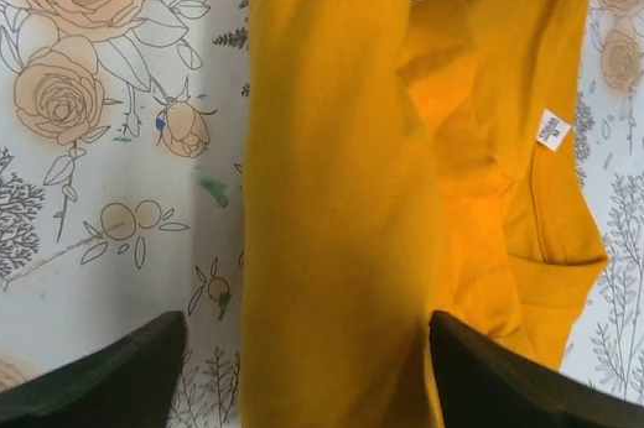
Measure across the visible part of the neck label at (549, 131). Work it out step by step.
Physical size ≈ 1.4 cm
Endpoints: (542, 143), (559, 117)
Apparent size = sqrt((559 - 542)^2 + (143 - 117)^2) = 31 px
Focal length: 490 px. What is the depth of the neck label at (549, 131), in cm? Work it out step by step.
Distance = focal length * physical size / apparent size = 490 * 1.4 / 31 = 22.1 cm
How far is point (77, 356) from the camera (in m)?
0.165
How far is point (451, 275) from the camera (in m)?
0.200
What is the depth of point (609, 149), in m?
0.239
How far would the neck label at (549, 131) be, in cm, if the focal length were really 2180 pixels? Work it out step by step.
Distance = focal length * physical size / apparent size = 2180 * 1.4 / 31 = 98.5 cm
